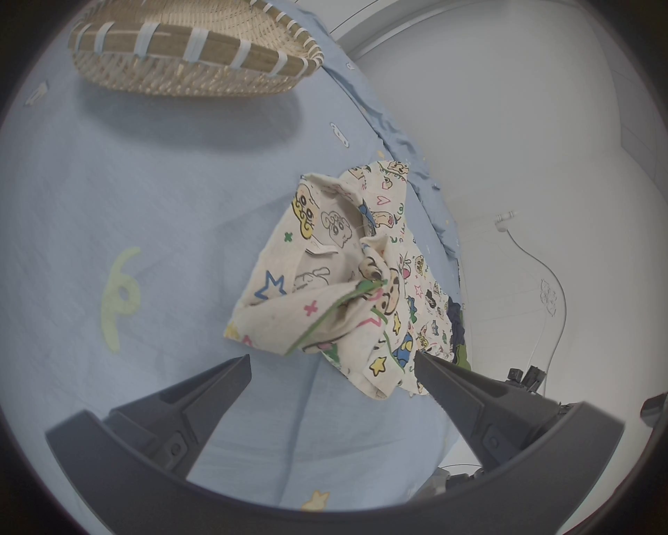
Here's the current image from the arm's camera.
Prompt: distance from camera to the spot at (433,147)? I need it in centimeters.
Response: Approximately 125.3 cm.

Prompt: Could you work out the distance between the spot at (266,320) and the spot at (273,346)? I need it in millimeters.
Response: It comes to 14 mm.

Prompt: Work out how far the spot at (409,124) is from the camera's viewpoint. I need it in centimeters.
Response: 116.1 cm, roughly.

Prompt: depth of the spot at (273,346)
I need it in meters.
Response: About 0.086 m.

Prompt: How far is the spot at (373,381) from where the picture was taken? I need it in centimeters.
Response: Roughly 16.8 cm.

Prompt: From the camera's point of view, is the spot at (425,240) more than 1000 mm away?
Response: no

